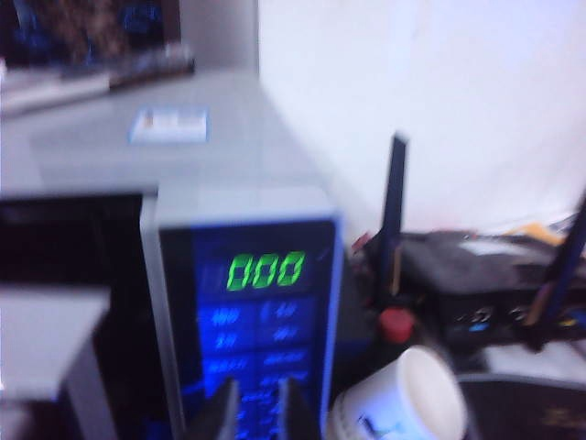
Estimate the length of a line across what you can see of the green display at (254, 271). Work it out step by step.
Actual size ~ 3.3 cm
Endpoints: (228, 273), (302, 269)
Apparent size = sqrt((302 - 228)**2 + (273 - 269)**2) = 74 px
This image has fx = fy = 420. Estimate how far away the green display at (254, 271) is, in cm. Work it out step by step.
Depth = focal length * actual size / apparent size = 420 * 3.3 / 74 = 18.7 cm
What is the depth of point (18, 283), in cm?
20.0
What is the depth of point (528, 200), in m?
0.677
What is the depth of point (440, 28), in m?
0.538
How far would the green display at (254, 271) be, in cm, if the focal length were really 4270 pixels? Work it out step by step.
Depth = focal length * actual size / apparent size = 4270 * 3.3 / 74 = 190.4 cm
